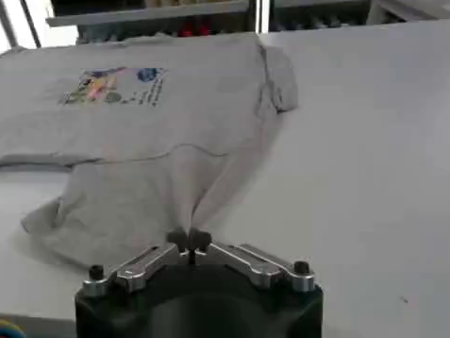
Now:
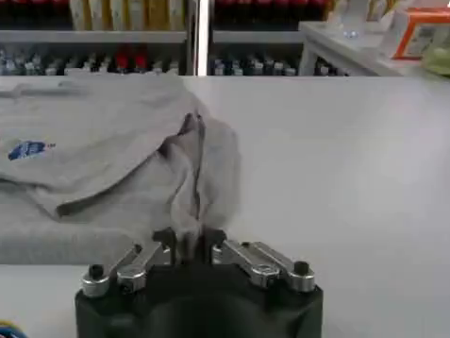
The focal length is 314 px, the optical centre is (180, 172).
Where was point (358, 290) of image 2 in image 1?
[350, 158]
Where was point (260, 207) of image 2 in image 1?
[290, 117]
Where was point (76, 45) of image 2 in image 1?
[147, 23]
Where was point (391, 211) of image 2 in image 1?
[396, 118]
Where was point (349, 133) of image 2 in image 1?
[381, 69]
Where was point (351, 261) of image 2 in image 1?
[350, 145]
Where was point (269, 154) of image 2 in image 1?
[304, 86]
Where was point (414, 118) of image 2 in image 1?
out of view
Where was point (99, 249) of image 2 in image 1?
[177, 137]
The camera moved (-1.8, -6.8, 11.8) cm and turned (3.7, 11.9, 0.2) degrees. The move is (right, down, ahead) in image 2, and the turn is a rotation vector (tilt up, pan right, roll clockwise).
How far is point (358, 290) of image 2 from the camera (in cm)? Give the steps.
In image 1: (350, 158)
Lens distortion: small
Without the rotation = (350, 158) rotated by (-3.7, -11.9, -0.2) degrees = (273, 178)
Parallax in y = 178 - 290 = -112 px
Pixels from centre = 178 - 172 = 6 px
Depth = (focal length * move down - pixels from centre * move ahead) / parallax = (314 * (-6.8) - 6 * 11.8) / (-112) = (-2135.2 - 70.8) / (-112) = -2206 / (-112) = 19.7 cm
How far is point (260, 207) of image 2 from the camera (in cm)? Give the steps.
In image 1: (290, 117)
Lens distortion: small
Without the rotation = (290, 117) rotated by (-3.7, -11.9, -0.2) degrees = (220, 140)
Parallax in y = 140 - 207 = -67 px
Pixels from centre = 140 - 172 = -32 px
Depth = (focal length * move down - pixels from centre * move ahead) / parallax = (314 * (-6.8) - (-32) * 11.8) / (-67) = (-2135.2 - (-377.6)) / (-67) = -1757.6 / (-67) = 26.2 cm
